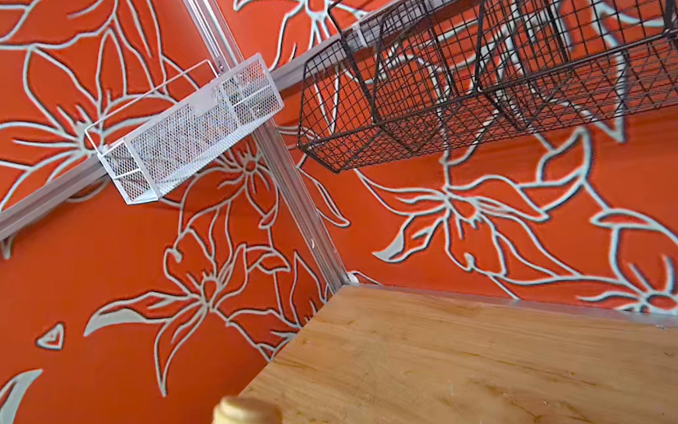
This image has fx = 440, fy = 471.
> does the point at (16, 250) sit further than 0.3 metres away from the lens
Yes.
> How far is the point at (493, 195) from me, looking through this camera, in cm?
Maybe 62.9 centimetres.
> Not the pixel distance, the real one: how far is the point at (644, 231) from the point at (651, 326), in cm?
9.4 centimetres or so.
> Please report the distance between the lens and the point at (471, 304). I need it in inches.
Depth: 27.1 inches.
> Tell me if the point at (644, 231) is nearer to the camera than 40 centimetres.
No.
